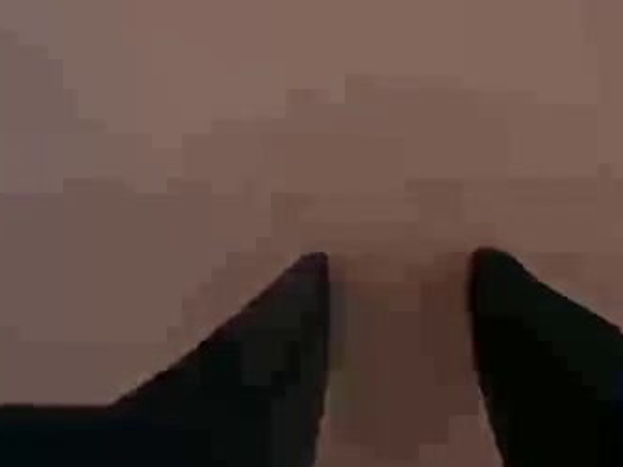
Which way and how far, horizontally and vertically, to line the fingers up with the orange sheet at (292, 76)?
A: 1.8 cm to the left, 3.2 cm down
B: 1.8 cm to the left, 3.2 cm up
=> B: 1.8 cm to the left, 3.2 cm up
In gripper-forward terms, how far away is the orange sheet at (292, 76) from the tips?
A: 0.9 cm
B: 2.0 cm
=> B: 2.0 cm
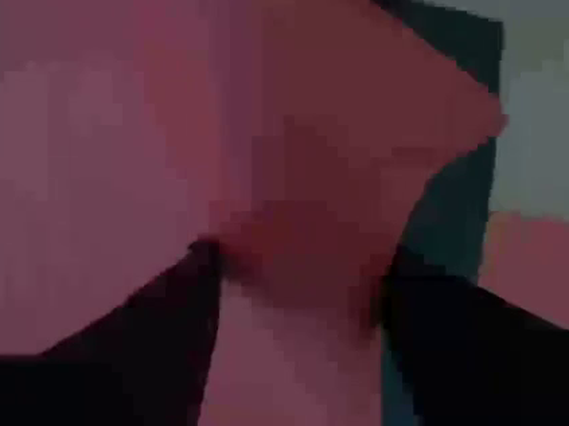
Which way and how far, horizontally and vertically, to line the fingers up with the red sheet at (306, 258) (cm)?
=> 0.3 cm to the right, 0.1 cm up
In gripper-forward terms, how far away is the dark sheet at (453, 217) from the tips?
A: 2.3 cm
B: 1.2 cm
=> B: 1.2 cm
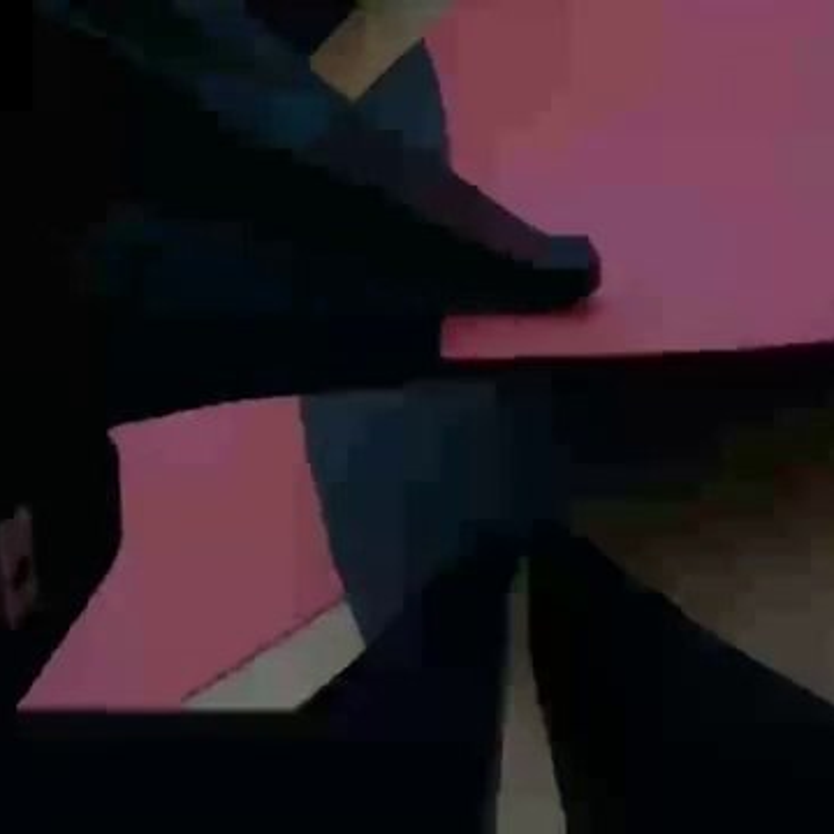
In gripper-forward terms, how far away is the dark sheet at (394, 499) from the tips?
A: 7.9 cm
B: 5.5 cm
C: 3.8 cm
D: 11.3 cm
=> A: 7.9 cm
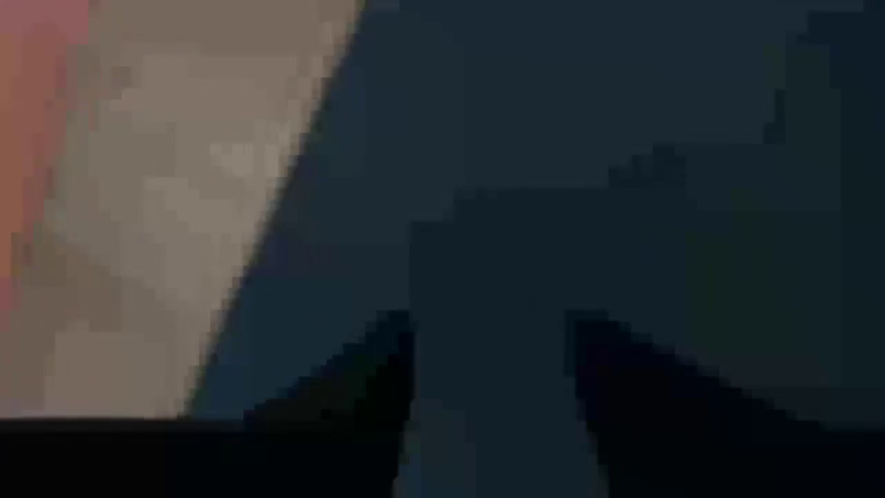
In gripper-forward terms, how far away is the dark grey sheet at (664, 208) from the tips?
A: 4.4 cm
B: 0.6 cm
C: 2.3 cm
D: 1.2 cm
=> A: 4.4 cm
